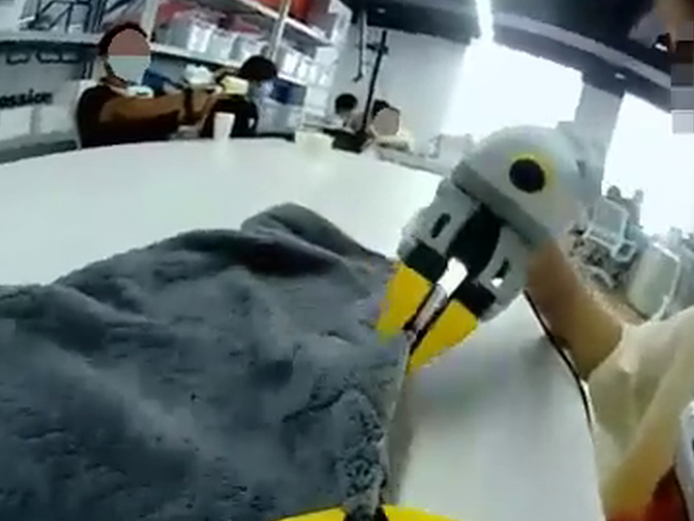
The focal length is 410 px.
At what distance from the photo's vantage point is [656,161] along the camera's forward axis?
14.473ft

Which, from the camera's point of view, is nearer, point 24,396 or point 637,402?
point 24,396

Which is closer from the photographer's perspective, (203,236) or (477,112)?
(203,236)

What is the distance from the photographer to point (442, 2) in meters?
4.494

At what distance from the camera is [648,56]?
3490 millimetres

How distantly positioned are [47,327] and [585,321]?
455mm

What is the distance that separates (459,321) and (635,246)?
15.348 ft

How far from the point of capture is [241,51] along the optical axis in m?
3.133

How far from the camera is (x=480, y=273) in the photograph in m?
0.235

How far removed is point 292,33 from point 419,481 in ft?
15.595

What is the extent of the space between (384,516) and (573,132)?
0.246 metres

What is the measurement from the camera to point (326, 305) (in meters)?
0.316

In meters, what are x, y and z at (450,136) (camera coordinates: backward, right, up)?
(-3.559, 0.924, 1.166)

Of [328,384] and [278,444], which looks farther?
[328,384]

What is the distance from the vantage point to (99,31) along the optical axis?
2203 millimetres

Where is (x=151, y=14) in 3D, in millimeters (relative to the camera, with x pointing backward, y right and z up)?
(-1982, -1193, 1575)

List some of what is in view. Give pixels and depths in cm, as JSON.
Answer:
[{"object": "grey towel", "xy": [105, 446], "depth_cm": 14.3}, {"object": "white table", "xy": [27, 215], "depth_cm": 41.6}]

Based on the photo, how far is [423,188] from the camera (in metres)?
1.223
